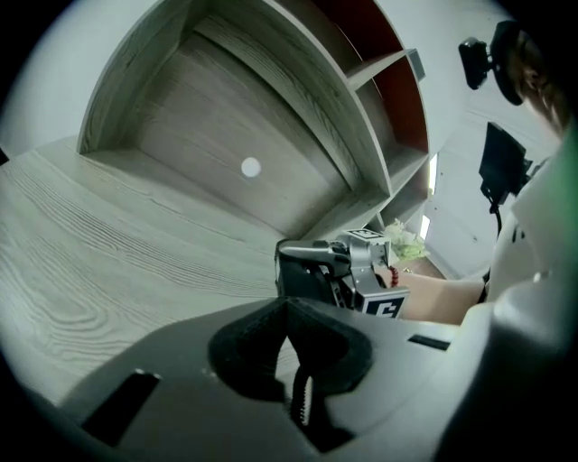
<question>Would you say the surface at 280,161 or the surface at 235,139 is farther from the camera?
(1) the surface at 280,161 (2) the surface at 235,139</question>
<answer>1</answer>
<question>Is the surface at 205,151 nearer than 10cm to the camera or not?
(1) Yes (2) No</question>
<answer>2</answer>
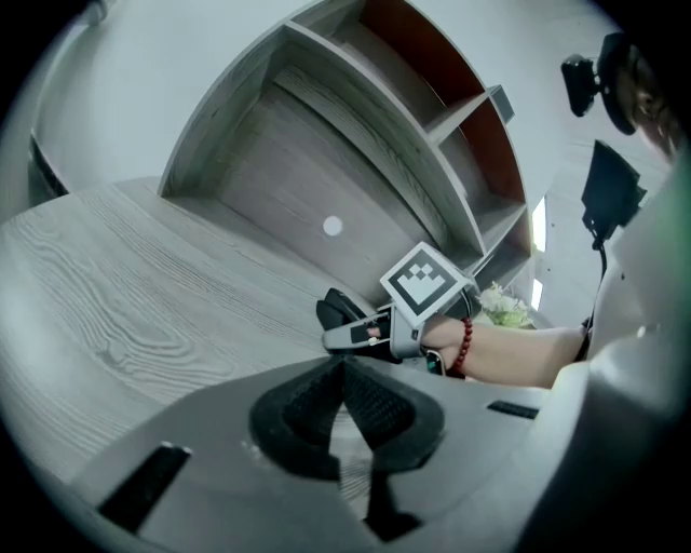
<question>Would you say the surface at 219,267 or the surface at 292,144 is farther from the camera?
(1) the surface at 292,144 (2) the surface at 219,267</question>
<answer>1</answer>
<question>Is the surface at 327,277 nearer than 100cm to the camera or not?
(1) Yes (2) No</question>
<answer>1</answer>
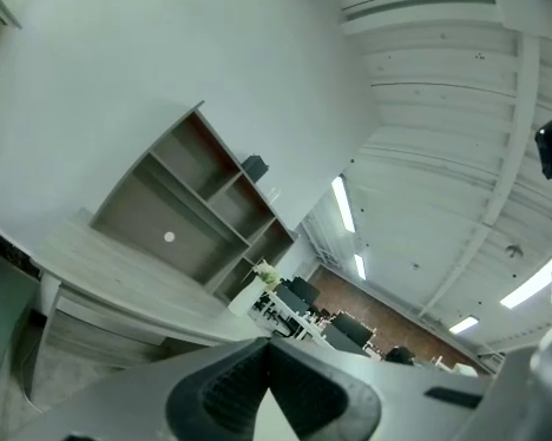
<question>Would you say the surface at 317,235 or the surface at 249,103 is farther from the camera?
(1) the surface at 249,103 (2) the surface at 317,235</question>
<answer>2</answer>
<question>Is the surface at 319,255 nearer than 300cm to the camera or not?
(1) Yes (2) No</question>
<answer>2</answer>
